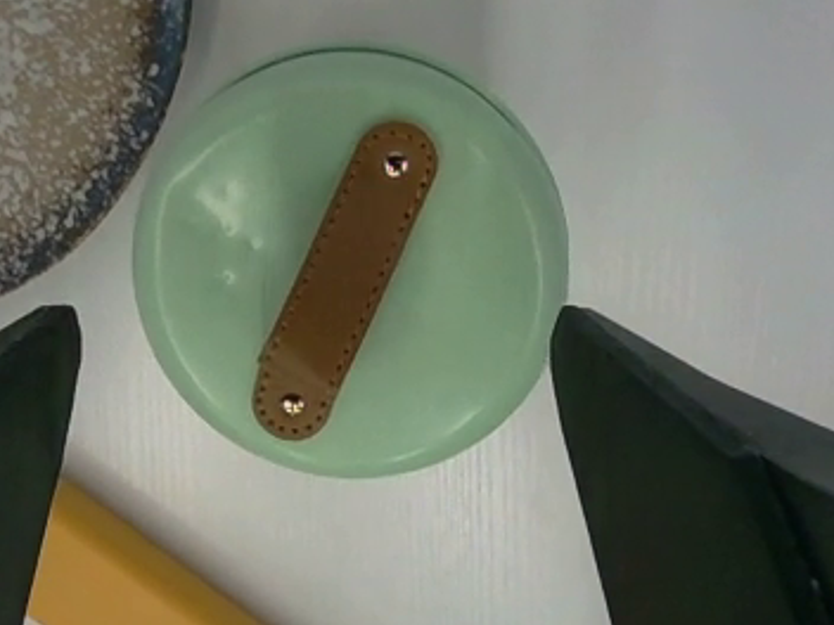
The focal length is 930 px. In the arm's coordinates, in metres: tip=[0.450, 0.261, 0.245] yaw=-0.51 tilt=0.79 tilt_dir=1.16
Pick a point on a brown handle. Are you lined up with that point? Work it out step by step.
Brown handle: pixel (309, 351)
Spot straight below the gripper: (340, 275)
Offset right in the picture ~ -0.007 m
Offset up in the picture ~ -0.016 m
Picture right, in the arm's axes = (cos(yaw), sin(yaw)) = (cos(-0.51), sin(-0.51)) = (0.873, -0.488)
Picture up, in the arm's axes = (-sin(yaw), cos(yaw)) = (0.488, 0.873)
Move = offset right * picture right + offset up * picture up = -0.007 * (0.873, -0.488) + (-0.016) * (0.488, 0.873) = (-0.014, -0.011) m
Goal = tip + move = (0.450, 0.261) + (-0.014, -0.011) = (0.436, 0.250) m
Distance to move = sqrt((-0.014)**2 + (-0.011)**2) = 0.018 m
Lined up (within 0.02 m)? 0.018 < 0.02, so yes
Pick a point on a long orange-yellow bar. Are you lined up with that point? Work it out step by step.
Long orange-yellow bar: pixel (114, 595)
Spot straight below the gripper: (340, 275)
Offset right in the picture ~ -0.109 m
Offset up in the picture ~ -0.160 m
Picture right, in the arm's axes = (cos(yaw), sin(yaw)) = (cos(-0.51), sin(-0.51)) = (0.873, -0.488)
Picture up, in the arm's axes = (-sin(yaw), cos(yaw)) = (0.488, 0.873)
Move = offset right * picture right + offset up * picture up = -0.109 * (0.873, -0.488) + (-0.160) * (0.488, 0.873) = (-0.173, -0.086) m
Goal = tip + move = (0.450, 0.261) + (-0.173, -0.086) = (0.277, 0.175) m
Distance to move = sqrt((-0.173)**2 + (-0.086)**2) = 0.193 m
Lined up (within 0.02 m)? 0.193 >= 0.02, so no
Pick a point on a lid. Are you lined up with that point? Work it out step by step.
Lid: pixel (247, 176)
Spot straight below the gripper: (340, 275)
Offset right in the picture ~ -0.023 m
Offset up in the picture ~ 0.021 m
Picture right, in the arm's axes = (cos(yaw), sin(yaw)) = (cos(-0.51), sin(-0.51)) = (0.873, -0.488)
Picture up, in the arm's axes = (-sin(yaw), cos(yaw)) = (0.488, 0.873)
Move = offset right * picture right + offset up * picture up = -0.023 * (0.873, -0.488) + 0.021 * (0.488, 0.873) = (-0.010, 0.030) m
Goal = tip + move = (0.450, 0.261) + (-0.010, 0.030) = (0.440, 0.291) m
Distance to move = sqrt((-0.010)**2 + 0.030**2) = 0.032 m
Lined up (within 0.02 m)? 0.032 >= 0.02, so no
